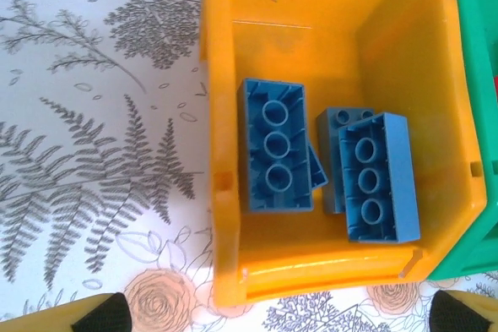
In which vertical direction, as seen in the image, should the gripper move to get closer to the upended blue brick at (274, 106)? up
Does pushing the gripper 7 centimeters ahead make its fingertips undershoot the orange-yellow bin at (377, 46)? yes
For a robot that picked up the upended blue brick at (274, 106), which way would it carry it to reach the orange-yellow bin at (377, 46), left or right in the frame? right
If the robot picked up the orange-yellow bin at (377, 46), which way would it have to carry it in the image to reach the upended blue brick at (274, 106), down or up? down
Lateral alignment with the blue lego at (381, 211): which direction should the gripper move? right
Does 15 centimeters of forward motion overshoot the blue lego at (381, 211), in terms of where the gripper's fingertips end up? yes
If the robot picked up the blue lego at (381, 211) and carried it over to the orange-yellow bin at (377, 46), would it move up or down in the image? up
